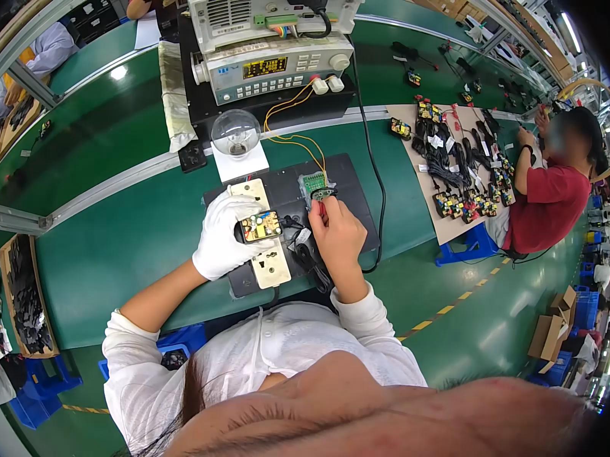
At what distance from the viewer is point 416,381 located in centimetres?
22.8

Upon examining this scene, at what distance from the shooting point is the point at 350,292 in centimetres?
38.5

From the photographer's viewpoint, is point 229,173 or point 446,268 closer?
point 229,173

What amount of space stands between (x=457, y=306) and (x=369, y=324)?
1.627 meters

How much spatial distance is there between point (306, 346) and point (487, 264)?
1.994m

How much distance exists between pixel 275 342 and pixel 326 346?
0.066 m

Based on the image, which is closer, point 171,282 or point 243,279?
point 171,282

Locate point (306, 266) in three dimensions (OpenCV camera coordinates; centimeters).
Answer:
(0.3, 6.1, 37.7)

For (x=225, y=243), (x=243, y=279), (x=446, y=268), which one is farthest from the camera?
(x=446, y=268)

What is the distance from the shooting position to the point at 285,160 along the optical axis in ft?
1.325

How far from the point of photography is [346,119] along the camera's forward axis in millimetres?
468

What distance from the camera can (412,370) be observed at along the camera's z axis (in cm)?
25.7

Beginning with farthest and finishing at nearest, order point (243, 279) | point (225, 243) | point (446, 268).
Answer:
point (446, 268) > point (243, 279) > point (225, 243)

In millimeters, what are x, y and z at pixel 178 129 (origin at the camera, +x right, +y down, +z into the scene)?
(-230, -187, 361)

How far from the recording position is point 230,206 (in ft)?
1.021

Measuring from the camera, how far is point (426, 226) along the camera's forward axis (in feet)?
1.581

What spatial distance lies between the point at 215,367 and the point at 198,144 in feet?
1.263

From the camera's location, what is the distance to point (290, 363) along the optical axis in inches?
9.69

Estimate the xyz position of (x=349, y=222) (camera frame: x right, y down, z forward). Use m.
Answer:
(0.065, -0.009, 0.341)

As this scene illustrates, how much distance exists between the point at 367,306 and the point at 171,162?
462mm

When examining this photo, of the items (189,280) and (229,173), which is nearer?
(189,280)

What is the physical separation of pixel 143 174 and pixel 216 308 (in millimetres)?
300

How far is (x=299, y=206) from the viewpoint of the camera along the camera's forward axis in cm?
40.3
